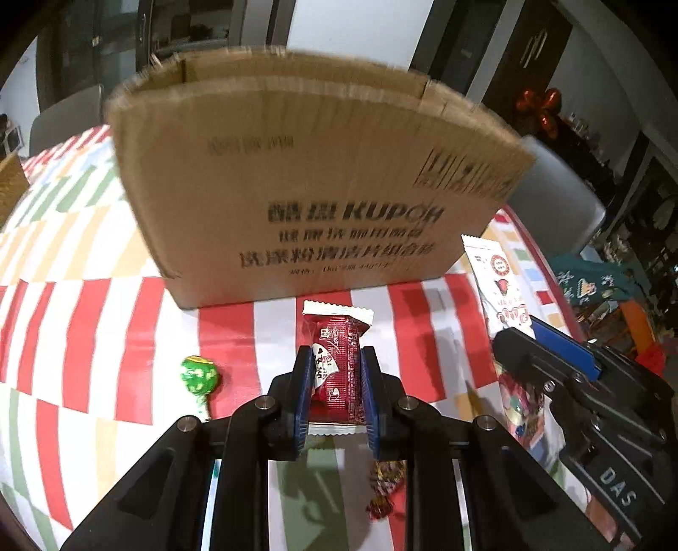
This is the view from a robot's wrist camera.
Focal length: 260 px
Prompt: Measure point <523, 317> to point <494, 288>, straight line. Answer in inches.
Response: Just about 1.0 in.

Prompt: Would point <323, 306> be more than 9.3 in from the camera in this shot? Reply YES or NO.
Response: NO

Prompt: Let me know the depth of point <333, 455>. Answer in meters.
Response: About 0.140 m from the camera.

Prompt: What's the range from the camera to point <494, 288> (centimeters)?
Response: It's 12.2 cm away.

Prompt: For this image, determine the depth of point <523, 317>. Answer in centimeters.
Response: It's roughly 11.8 cm from the lens.

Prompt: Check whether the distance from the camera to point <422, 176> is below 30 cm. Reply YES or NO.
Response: YES

